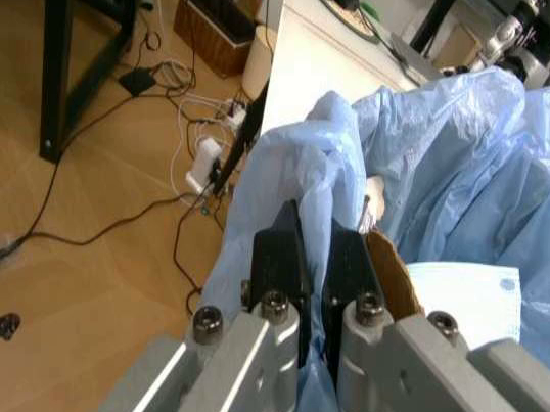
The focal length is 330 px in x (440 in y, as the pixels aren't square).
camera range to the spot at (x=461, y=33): 2188 millimeters.
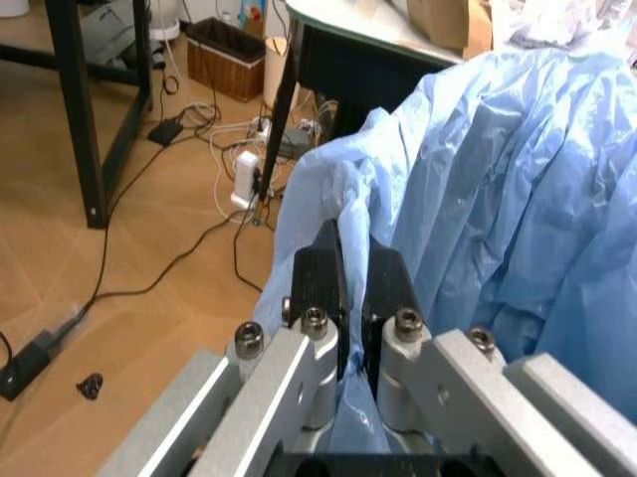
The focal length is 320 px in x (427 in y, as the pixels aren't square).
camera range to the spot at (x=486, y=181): 173 millimeters.
